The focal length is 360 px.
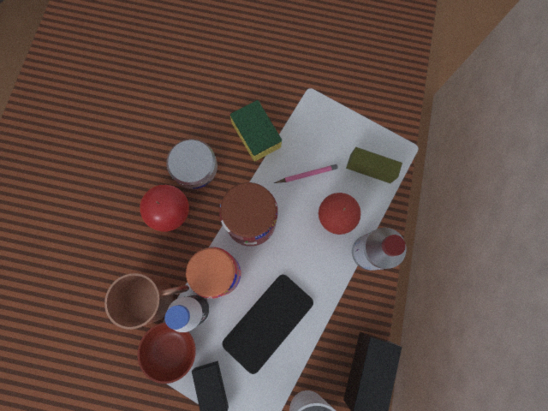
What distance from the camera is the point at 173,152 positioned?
0.628m

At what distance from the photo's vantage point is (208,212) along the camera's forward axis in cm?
64.3

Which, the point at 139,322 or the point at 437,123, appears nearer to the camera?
the point at 139,322

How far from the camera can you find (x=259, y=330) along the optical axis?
23.45 inches

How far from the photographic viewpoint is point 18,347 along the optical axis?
0.588 metres

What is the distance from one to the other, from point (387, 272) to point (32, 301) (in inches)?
23.72

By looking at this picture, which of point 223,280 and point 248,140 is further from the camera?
point 248,140

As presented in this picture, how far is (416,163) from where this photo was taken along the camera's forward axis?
1.519 metres

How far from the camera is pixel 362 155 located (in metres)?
0.631

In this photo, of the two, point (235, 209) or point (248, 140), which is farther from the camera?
point (248, 140)

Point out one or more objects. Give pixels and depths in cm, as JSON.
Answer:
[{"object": "phone", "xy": [267, 324], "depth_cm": 59.8}, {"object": "jar", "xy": [249, 213], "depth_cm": 52.8}, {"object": "bottle", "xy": [187, 312], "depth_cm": 47.4}, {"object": "pen", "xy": [308, 174], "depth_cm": 65.3}]

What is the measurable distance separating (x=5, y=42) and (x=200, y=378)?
1.771m

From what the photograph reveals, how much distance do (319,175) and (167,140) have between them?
0.289 metres

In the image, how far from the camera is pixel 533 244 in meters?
0.785

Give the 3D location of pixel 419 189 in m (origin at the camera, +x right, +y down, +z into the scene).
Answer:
(0.600, -0.066, 1.495)

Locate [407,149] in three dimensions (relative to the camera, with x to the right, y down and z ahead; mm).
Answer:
(250, -105, 678)

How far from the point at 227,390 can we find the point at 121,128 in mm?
497

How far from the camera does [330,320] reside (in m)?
0.610
